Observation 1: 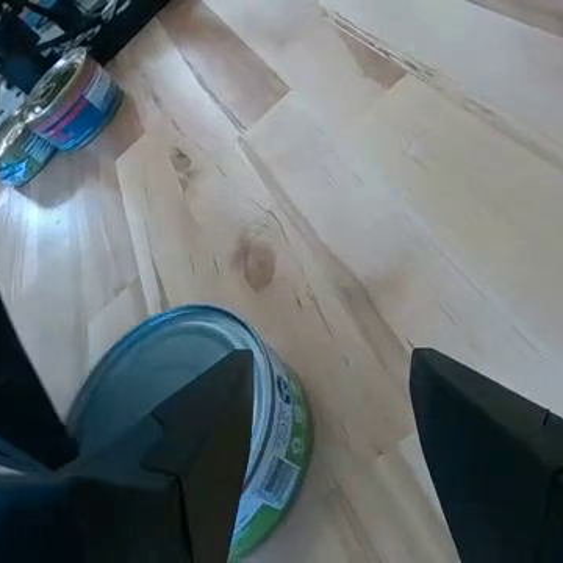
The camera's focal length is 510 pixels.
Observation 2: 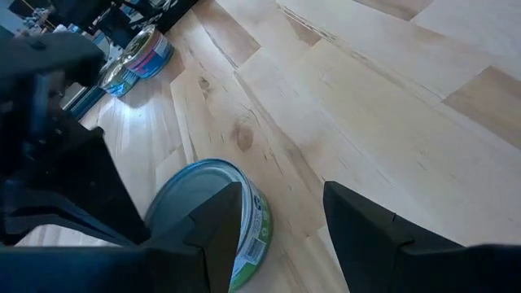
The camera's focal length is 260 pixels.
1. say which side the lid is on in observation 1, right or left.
Left
